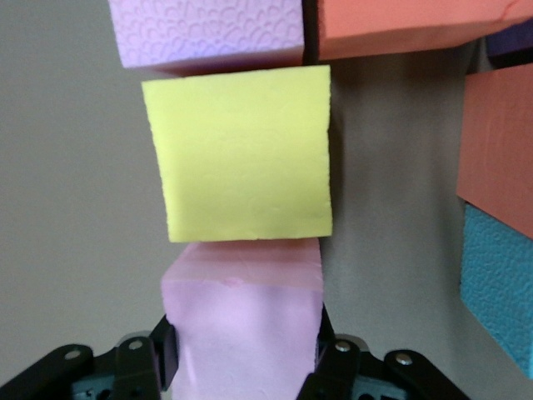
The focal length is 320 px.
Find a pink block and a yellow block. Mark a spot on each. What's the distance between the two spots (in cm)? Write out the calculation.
Pink block: pixel (189, 35), depth ≈ 10.0 cm
Yellow block: pixel (241, 137), depth ≈ 11.1 cm
Gap in the image plane ≈ 3.4 cm
Depth gap = 11.1 - 10.0 = 1.1 cm
Distance = √(gap in the image plane² + depth gap²) = √(3.4² + 1.1²) = 3.6 cm
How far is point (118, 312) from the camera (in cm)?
21.5
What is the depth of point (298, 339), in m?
0.121
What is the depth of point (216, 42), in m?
0.100
